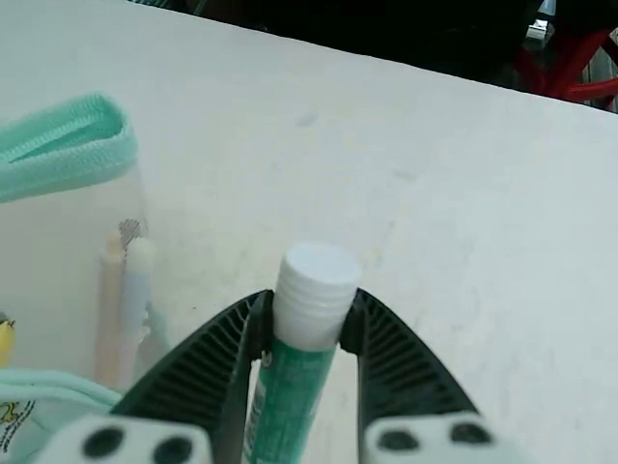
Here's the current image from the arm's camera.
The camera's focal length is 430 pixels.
<question>What's the 3D distance the glue stick at (311, 282) to pixel (318, 374) (centimetres)? Number only.</question>
<answer>3.1</answer>
<question>what depth is pixel (318, 374) at
(Unit: centimetres) Number only.</question>
<answer>12.4</answer>
<question>Estimate how far from the lens the glue stick at (311, 282) is. (Unit: centimetres) Number only.</question>
<answer>11.1</answer>
<question>Estimate depth: pixel (345, 237). (Unit: centimetres) Number only.</question>
<answer>37.2</answer>
<question>Which is nearer to us in this shot, pixel (319, 276) or pixel (321, 130)?</question>
<answer>pixel (319, 276)</answer>
<question>Looking at this photo, would you say pixel (310, 340) is nearer to the camera than pixel (300, 201)?</question>
<answer>Yes</answer>
